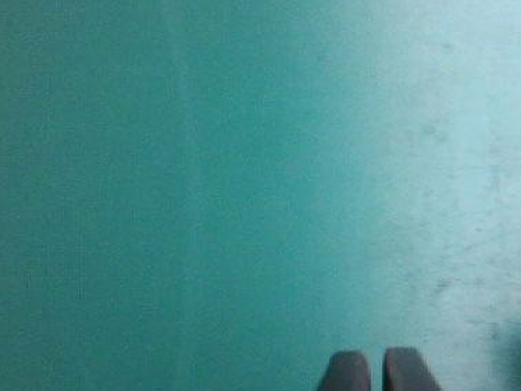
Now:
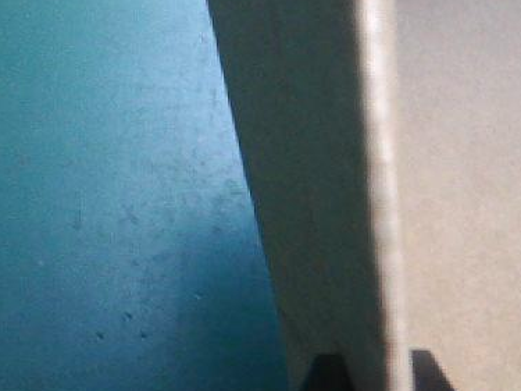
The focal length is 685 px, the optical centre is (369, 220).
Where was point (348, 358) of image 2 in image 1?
on the gripper
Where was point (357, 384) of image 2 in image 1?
on the gripper
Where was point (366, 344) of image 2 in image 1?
on the gripper
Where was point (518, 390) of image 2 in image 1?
out of view
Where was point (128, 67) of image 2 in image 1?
out of view
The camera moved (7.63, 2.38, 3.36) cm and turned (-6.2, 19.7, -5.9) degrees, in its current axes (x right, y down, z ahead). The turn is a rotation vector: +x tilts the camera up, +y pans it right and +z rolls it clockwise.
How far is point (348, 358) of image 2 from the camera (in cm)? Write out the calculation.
In image 1: it moves with the camera, so can't triangulate
Depth ≈ 10.6 cm
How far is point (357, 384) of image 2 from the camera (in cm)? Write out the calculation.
In image 1: it moves with the camera, so can't triangulate
Depth ≈ 10.3 cm
